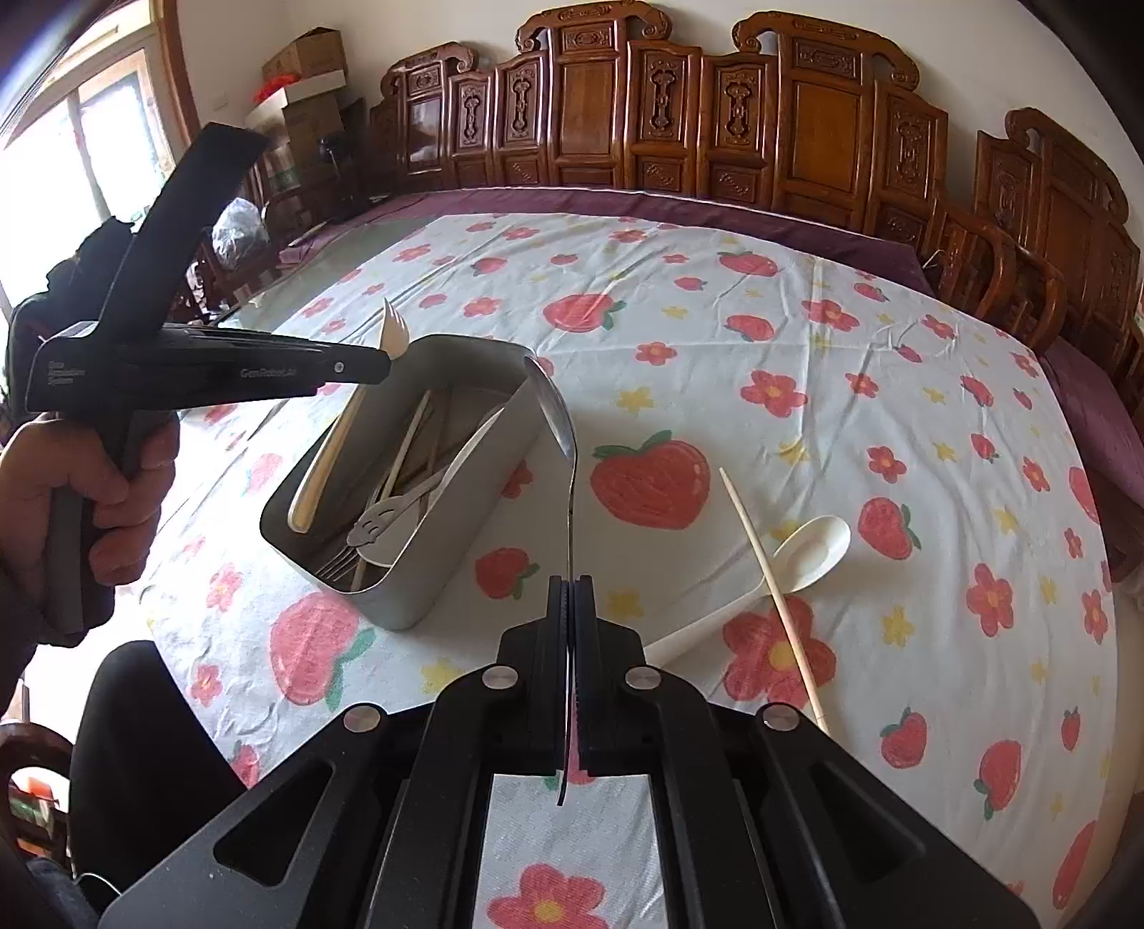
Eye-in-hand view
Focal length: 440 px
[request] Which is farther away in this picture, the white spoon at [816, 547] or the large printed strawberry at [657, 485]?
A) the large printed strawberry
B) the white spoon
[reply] A)
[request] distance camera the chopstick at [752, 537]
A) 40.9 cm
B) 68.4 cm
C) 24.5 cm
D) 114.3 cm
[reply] C)
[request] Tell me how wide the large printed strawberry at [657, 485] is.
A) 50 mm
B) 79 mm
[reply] B)
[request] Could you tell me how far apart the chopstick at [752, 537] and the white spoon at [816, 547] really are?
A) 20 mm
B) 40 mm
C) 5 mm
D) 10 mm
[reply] B)
